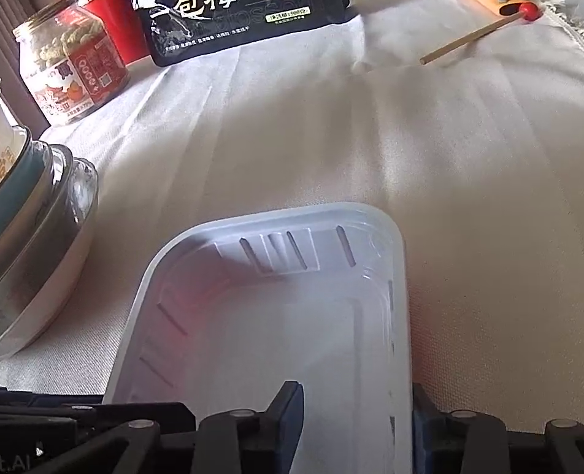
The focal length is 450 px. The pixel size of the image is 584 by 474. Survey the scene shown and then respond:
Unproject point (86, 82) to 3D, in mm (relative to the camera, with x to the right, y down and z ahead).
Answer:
(-244, -184, 479)

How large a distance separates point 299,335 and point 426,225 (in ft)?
0.292

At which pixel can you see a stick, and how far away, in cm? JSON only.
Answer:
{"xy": [473, 37], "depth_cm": 33.6}

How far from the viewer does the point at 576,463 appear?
0.059m

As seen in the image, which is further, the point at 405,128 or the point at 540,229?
the point at 405,128

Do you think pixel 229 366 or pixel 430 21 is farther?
pixel 430 21

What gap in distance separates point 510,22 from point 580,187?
9.10 inches

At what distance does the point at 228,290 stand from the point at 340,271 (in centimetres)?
5.2

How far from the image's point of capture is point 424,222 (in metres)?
0.222

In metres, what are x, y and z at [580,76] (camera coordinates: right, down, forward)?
(0.204, -0.124, 0.271)

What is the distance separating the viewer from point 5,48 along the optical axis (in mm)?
1182

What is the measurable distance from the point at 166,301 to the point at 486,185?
0.558ft

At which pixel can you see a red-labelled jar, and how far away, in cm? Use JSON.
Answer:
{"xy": [68, 56], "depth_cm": 45.3}

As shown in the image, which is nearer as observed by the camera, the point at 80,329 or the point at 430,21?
the point at 80,329

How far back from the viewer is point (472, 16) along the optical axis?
390 millimetres

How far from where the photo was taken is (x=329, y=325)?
0.576ft

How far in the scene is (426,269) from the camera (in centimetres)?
20.3

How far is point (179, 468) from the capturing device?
0.277ft

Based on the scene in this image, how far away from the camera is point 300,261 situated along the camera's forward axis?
192 millimetres
